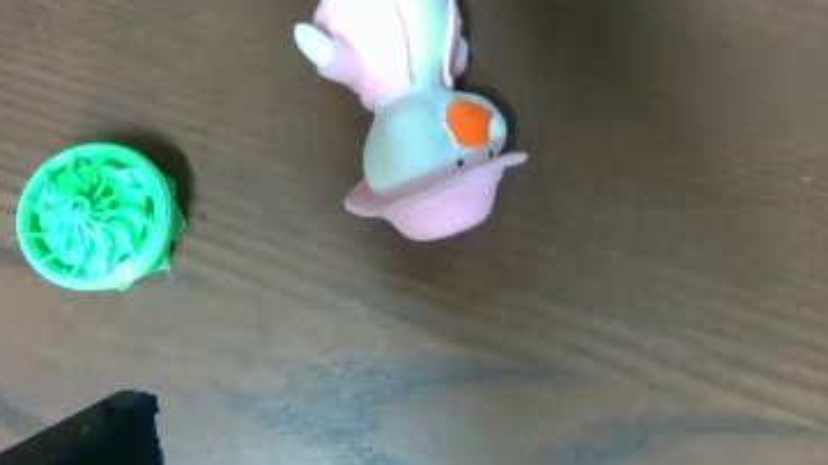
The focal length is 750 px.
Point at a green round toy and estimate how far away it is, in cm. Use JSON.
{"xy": [100, 217], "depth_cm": 25.7}
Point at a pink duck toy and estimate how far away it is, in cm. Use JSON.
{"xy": [380, 42], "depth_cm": 26.0}
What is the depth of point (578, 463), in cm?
28.1
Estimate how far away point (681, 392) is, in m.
0.291
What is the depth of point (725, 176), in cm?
31.2
